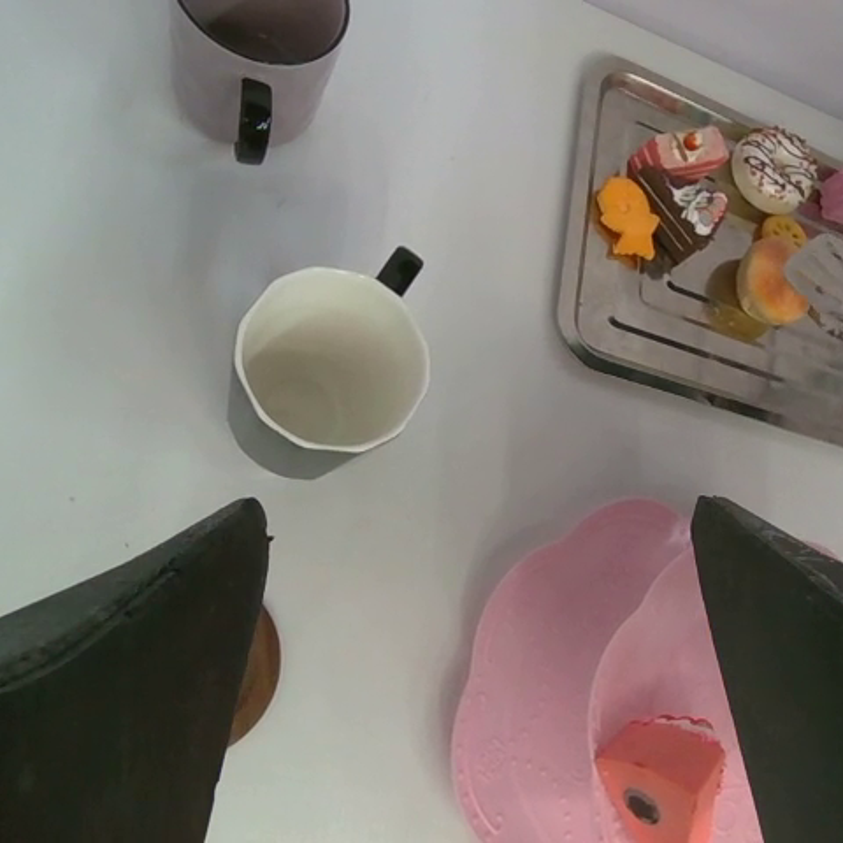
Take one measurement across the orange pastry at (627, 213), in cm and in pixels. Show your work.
Real size ≈ 6.1 cm
Endpoints: (613, 178), (645, 258)
Apparent size = √((645 − 613)² + (258 − 178)²) = 86 px
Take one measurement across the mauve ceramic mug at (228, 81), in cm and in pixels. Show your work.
Real size ≈ 8.5 cm
Endpoints: (174, 81), (325, 81)
Apparent size = 325 − 174 = 151 px
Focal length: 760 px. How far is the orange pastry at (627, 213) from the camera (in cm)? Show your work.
Distance = focal length × real size ÷ apparent size = 760 × 6.1 ÷ 86 = 53.9 cm
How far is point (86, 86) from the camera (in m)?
0.422
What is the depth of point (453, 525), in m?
0.446
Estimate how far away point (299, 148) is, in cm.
46.5
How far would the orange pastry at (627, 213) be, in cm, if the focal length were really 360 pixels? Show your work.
Distance = focal length × real size ÷ apparent size = 360 × 6.1 ÷ 86 = 25.5 cm
